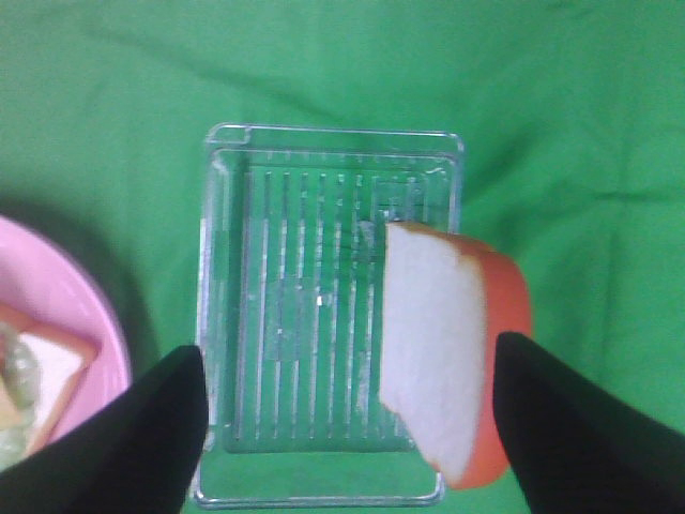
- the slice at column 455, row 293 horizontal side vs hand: right
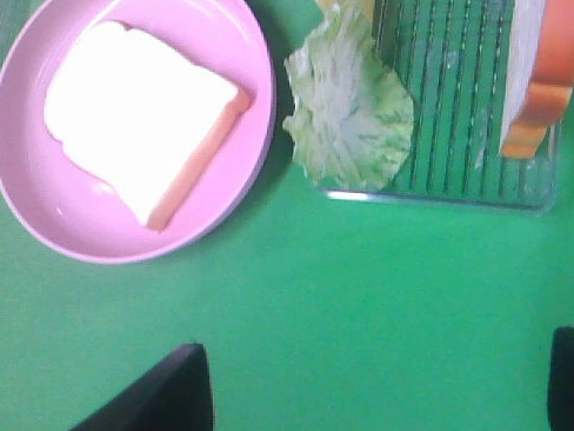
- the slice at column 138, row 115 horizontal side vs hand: left
